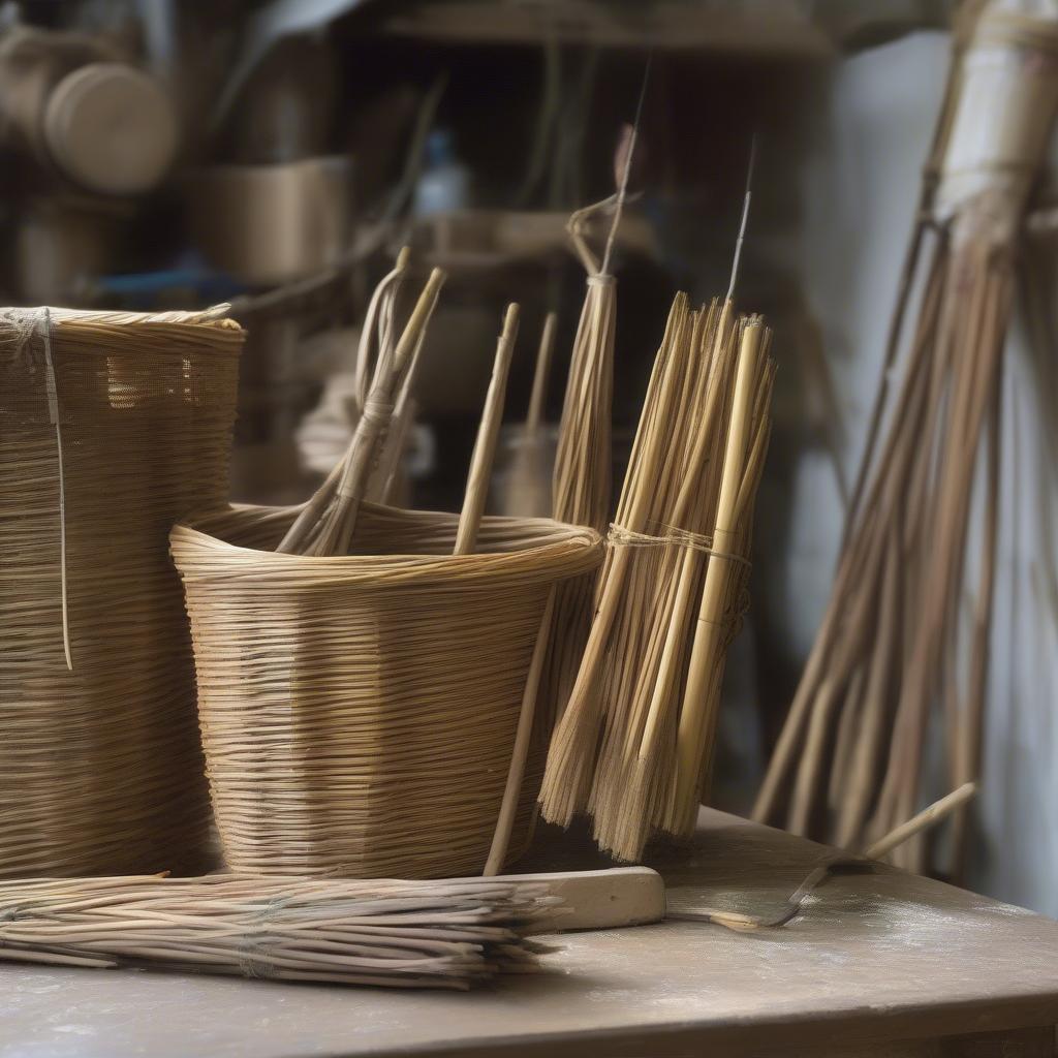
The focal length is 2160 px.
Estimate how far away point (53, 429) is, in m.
1.388
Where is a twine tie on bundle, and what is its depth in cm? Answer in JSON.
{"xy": [671, 538], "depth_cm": 145.4}
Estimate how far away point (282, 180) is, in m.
1.950
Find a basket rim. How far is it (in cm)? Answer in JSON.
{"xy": [379, 568], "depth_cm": 133.2}
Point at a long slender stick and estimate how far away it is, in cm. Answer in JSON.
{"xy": [520, 746], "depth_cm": 143.5}
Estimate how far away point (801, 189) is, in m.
1.750
